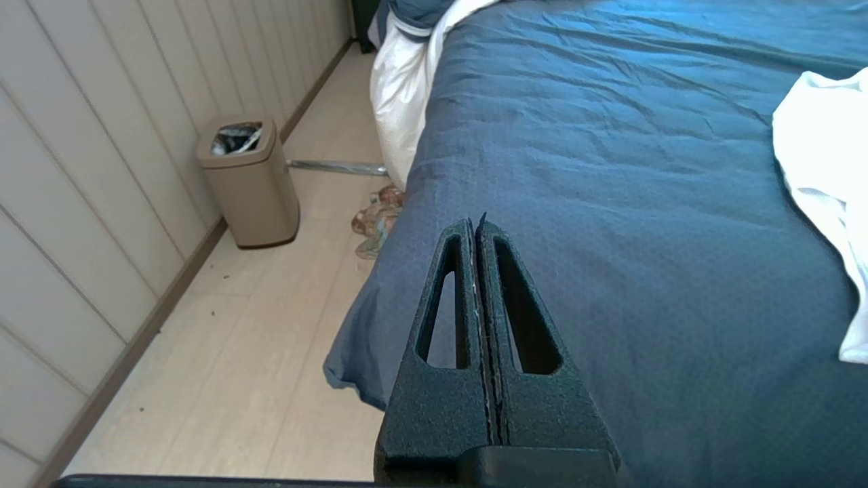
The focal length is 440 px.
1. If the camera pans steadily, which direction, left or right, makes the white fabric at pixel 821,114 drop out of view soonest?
Left.
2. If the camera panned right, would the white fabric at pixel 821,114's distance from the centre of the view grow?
No.
